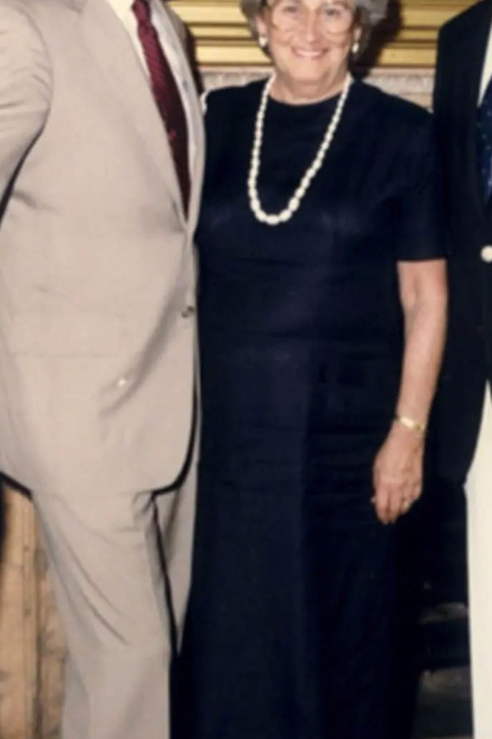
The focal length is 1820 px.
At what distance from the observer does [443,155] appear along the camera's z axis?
2.88m

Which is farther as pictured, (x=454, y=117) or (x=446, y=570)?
(x=446, y=570)

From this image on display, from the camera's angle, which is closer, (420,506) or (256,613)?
(256,613)

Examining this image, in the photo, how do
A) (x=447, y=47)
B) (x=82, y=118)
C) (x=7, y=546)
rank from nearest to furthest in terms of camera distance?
1. (x=82, y=118)
2. (x=447, y=47)
3. (x=7, y=546)

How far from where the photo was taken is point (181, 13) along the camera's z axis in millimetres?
3517

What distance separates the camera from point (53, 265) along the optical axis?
8.26 feet

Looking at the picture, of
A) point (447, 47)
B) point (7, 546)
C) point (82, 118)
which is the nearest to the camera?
point (82, 118)

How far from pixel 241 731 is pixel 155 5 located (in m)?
1.12

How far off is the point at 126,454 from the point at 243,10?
0.71 metres

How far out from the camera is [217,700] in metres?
2.85

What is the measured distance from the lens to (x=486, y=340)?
279 centimetres

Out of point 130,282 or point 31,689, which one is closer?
point 130,282

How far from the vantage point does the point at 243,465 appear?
2.77 meters

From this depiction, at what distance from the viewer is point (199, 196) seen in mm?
2702

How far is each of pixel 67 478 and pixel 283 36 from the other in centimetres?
73

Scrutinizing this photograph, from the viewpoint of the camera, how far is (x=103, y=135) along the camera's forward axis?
2.51m

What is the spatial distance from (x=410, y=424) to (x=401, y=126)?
0.45m

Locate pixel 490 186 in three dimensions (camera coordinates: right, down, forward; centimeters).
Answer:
(37, -28, 278)

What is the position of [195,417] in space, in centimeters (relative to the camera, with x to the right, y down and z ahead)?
(-8, 7, 272)

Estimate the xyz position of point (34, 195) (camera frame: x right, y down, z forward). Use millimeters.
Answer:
(-290, -238, 2511)

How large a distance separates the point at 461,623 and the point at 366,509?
1.30m

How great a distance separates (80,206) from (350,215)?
431mm

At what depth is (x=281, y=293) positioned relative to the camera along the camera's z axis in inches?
107
